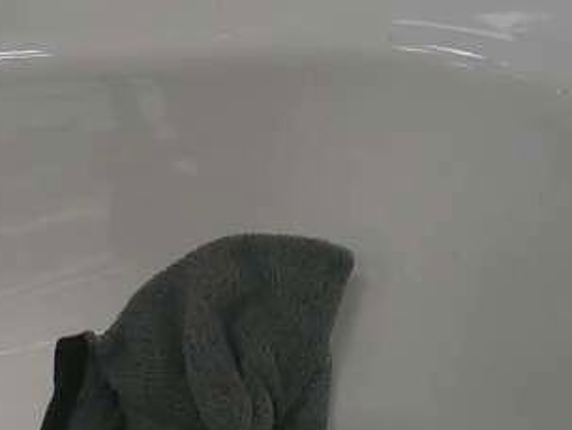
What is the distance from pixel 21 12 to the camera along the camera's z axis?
0.763 ft

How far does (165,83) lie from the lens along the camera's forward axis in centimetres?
22.1

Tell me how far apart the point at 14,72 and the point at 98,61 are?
2.7 cm

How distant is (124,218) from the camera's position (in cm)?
23.8

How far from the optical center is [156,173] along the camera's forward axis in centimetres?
23.2

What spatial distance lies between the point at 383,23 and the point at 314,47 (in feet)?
0.078

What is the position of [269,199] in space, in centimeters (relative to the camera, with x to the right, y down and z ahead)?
(-0.6, -0.5, 24.1)

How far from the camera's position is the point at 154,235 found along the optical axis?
24.2 centimetres

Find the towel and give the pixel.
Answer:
[224, 348]

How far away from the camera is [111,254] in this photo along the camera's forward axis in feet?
0.802

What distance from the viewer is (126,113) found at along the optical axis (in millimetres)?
224

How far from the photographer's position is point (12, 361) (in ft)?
0.838

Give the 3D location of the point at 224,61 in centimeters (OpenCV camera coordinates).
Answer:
(-1.9, -4.5, 22.0)
